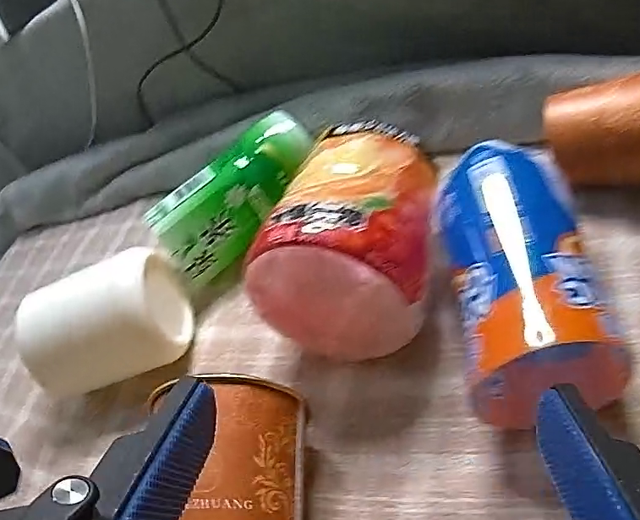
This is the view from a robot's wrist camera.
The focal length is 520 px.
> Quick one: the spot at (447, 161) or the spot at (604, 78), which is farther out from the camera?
spot at (447, 161)
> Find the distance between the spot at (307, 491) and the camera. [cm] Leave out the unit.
21.8
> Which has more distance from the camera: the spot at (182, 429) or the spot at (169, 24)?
spot at (169, 24)
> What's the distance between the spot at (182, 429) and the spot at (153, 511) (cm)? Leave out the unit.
2.1
